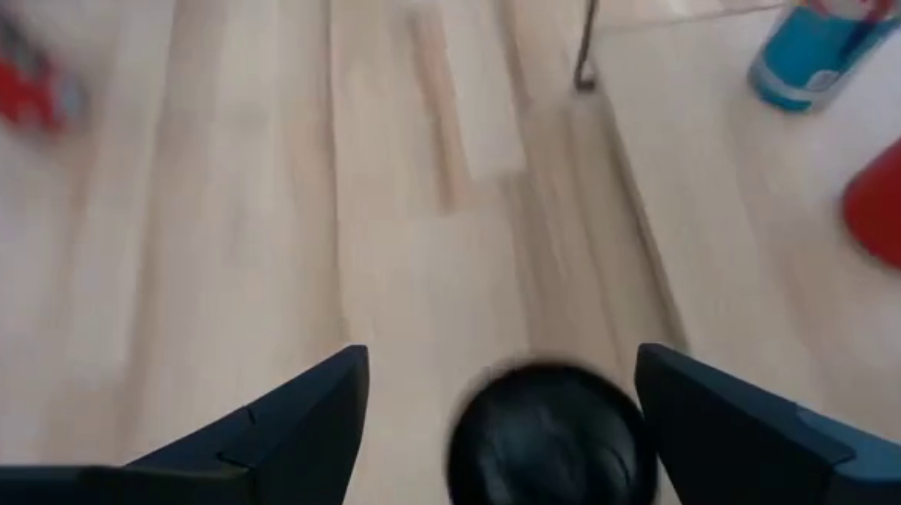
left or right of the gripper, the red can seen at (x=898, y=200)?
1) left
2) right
2) right
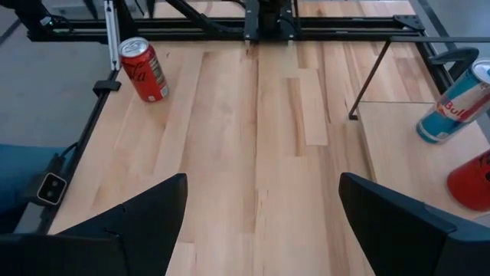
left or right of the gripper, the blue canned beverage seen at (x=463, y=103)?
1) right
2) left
1) right
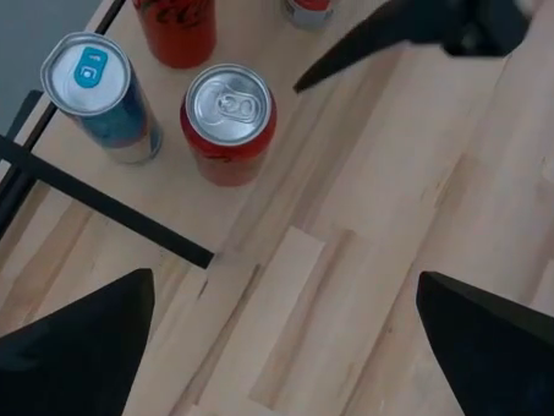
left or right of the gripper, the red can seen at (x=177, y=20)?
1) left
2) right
1) left
